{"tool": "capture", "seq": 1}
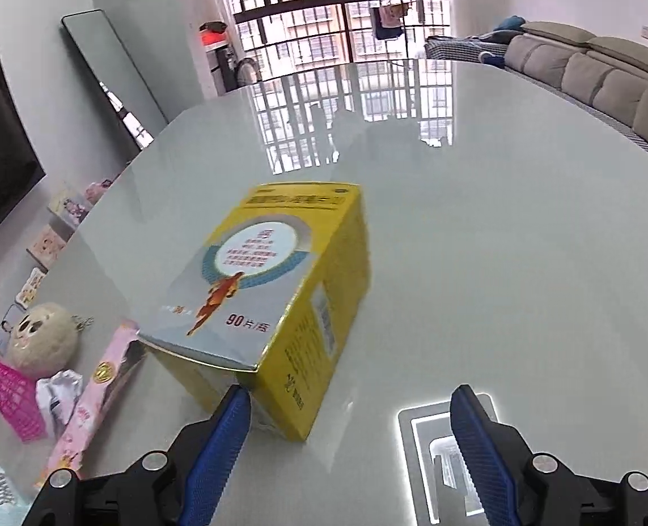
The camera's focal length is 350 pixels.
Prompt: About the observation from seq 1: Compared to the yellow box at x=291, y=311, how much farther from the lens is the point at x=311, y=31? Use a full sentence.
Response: The camera's distance to the point at x=311, y=31 is greater than its distance to the yellow box at x=291, y=311 by 120.9 inches.

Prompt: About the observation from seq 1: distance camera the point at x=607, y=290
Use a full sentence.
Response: The point at x=607, y=290 has a depth from the camera of 6.5 inches.

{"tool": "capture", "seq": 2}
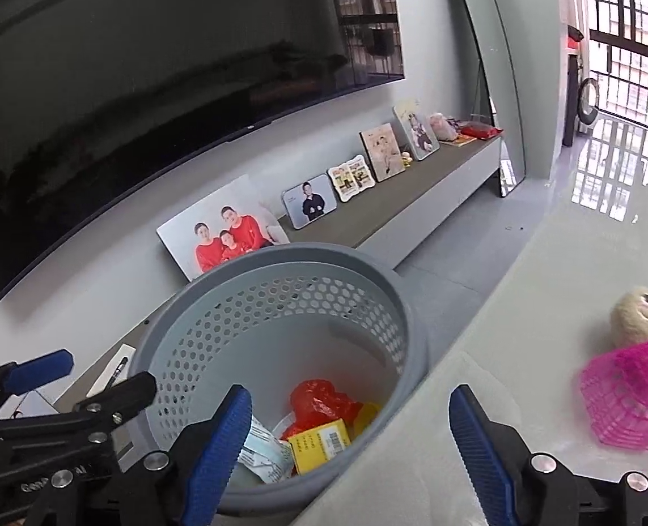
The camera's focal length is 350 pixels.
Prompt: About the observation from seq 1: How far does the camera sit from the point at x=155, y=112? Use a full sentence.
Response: The distance from the camera to the point at x=155, y=112 comes out to 71.5 inches.

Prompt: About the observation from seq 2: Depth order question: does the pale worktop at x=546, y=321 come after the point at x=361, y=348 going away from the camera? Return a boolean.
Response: false

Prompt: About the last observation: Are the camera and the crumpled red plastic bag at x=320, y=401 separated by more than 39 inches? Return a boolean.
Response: false

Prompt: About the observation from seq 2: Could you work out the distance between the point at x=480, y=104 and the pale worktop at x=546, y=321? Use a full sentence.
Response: distance from the point at x=480, y=104 to the pale worktop at x=546, y=321 is roughly 77.5 inches

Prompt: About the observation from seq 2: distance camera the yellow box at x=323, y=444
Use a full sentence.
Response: From where the picture was taken, the yellow box at x=323, y=444 is about 12.8 inches away.

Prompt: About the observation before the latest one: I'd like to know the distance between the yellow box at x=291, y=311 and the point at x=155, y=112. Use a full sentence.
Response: The point at x=155, y=112 lies at a distance from the yellow box at x=291, y=311 of about 87.0 inches.

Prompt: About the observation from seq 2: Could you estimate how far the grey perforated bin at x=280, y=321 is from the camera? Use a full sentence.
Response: The range from the camera to the grey perforated bin at x=280, y=321 is 16.2 inches.

